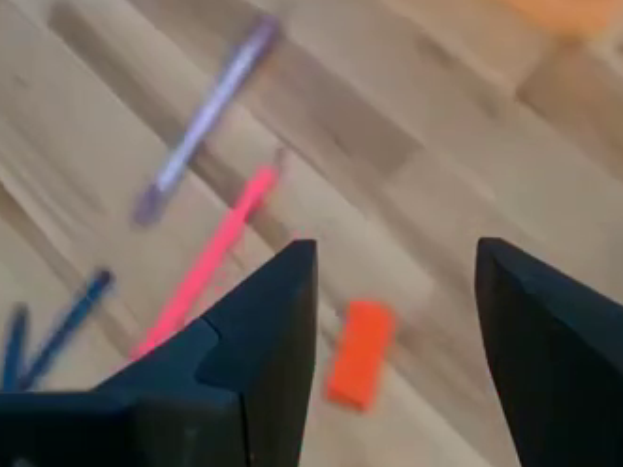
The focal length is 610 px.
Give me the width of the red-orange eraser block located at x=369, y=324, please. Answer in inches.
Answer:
0.9
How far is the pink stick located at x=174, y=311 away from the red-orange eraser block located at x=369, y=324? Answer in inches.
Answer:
4.2
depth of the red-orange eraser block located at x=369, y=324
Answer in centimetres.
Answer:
28.7
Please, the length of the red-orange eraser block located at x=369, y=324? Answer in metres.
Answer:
0.049
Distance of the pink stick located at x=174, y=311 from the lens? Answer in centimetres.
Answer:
31.7
